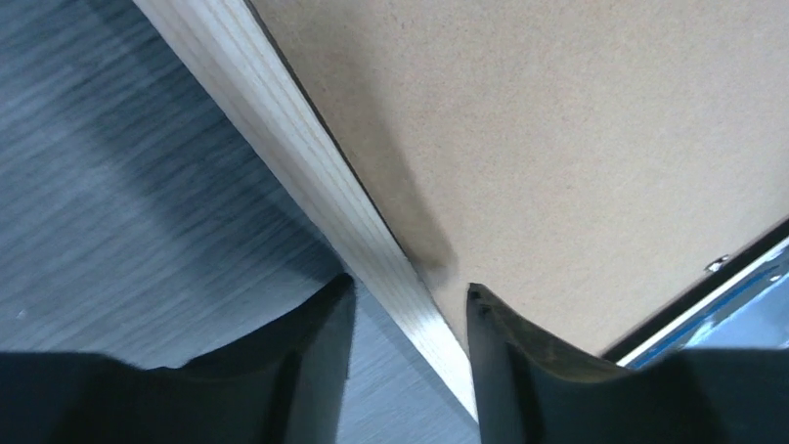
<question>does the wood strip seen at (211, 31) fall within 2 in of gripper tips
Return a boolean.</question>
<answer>false</answer>
